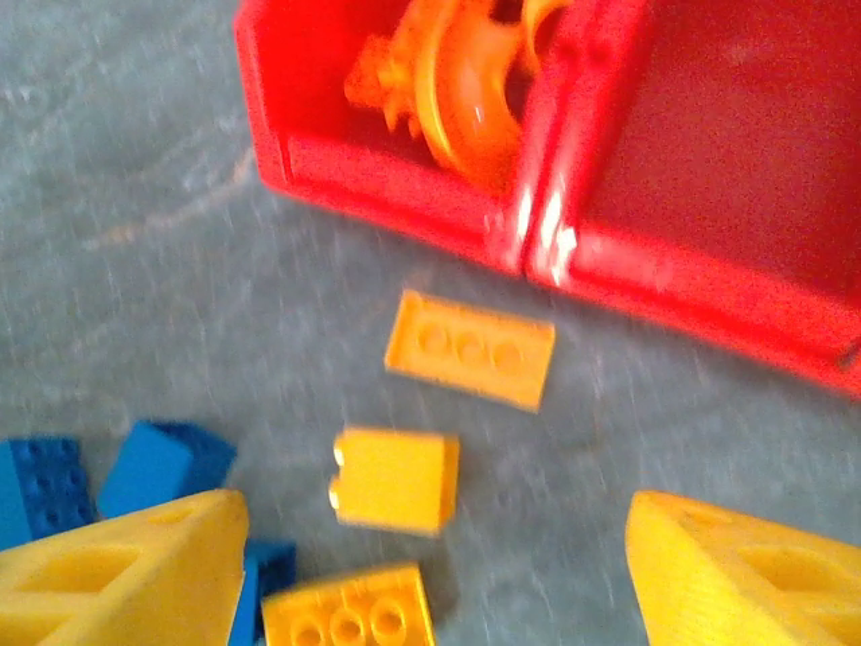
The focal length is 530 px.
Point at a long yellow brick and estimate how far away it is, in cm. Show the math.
Position in the image: (468, 350)
Edges: (393, 331), (547, 368)
Apparent span = √((547 - 393)² + (368 - 331)²) = 158 px
Physical span ≈ 6.4 cm
Depth = focal length · physical span / apparent span = 530 · 6.4 / 158 = 21.5 cm
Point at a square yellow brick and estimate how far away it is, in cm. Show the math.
Position in the image: (394, 479)
Edges: (389, 529), (400, 430)
Apparent span = √((400 - 389)² + (529 - 430)²) = 100 px
Physical span ≈ 3.5 cm
Depth = focal length · physical span / apparent span = 530 · 3.5 / 100 = 18.6 cm
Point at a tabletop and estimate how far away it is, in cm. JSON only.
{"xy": [160, 271], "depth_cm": 26.6}
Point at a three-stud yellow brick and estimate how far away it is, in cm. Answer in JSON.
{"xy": [347, 613], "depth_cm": 19.3}
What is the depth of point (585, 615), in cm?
19.4
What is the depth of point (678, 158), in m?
0.21
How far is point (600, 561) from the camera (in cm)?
19.7
